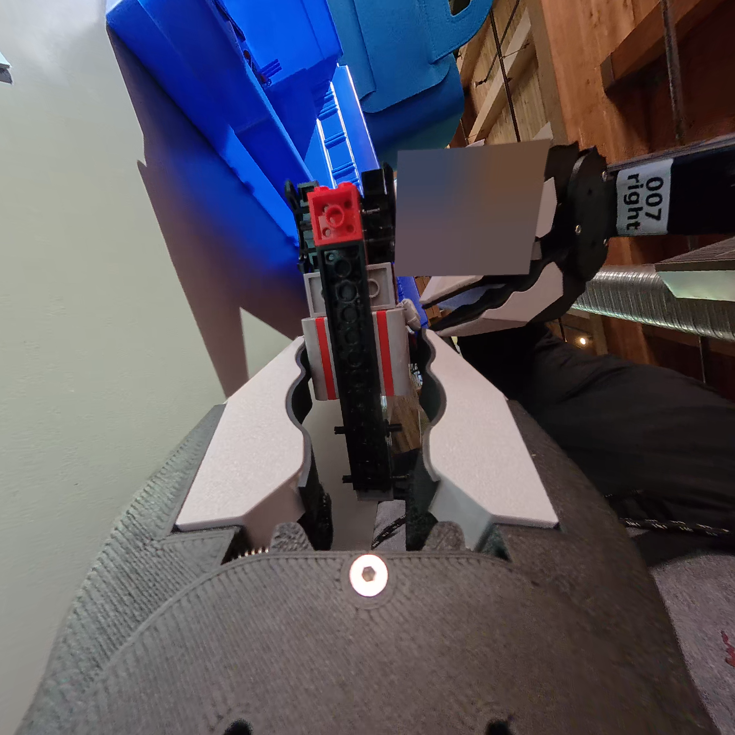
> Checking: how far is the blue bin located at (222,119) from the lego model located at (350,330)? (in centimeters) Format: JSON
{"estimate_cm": 17.3}
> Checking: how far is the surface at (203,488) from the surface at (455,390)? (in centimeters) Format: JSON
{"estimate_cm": 7.3}
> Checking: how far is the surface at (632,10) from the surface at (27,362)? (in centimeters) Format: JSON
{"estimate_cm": 473.6}
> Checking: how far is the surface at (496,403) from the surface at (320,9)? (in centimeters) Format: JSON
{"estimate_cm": 48.9}
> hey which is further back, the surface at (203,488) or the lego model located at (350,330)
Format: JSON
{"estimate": "lego model located at (350,330)"}
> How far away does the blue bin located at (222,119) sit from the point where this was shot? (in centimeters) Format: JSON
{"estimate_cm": 18.4}
